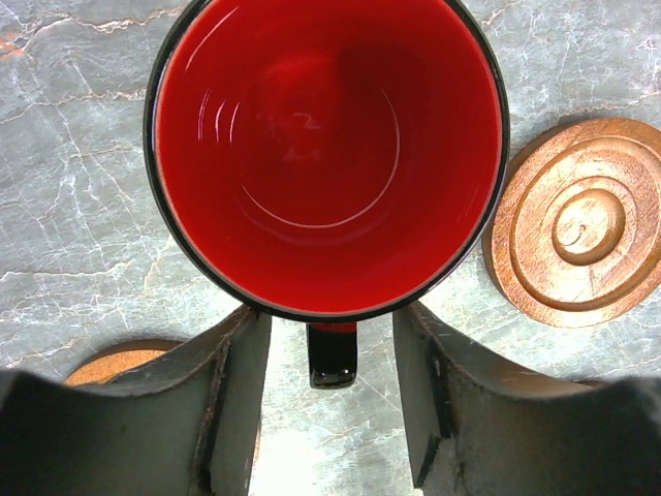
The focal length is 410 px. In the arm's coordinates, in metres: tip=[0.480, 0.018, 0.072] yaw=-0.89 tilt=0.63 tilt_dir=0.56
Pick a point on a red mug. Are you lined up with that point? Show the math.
Red mug: pixel (326, 138)
Where the gripper would land if it went straight down: (331, 302)
Error right in the image ~ 0.000 m
Error up in the image ~ 0.058 m
Image right, in the arm's axes = (cos(yaw), sin(yaw)) = (cos(-0.89), sin(-0.89)) = (0.629, -0.777)
Image up, in the arm's axes = (-sin(yaw), cos(yaw)) = (0.777, 0.629)
Move = error right * image right + error up * image up = 0.000 * (0.629, -0.777) + 0.058 * (0.777, 0.629) = (0.045, 0.036) m
Target = tip + move = (0.480, 0.018) + (0.045, 0.036) = (0.525, 0.054) m
Length of the move = sqrt(0.045**2 + 0.036**2) = 0.058 m
Lined up (within 0.02 m)? 0.058 >= 0.02, so no
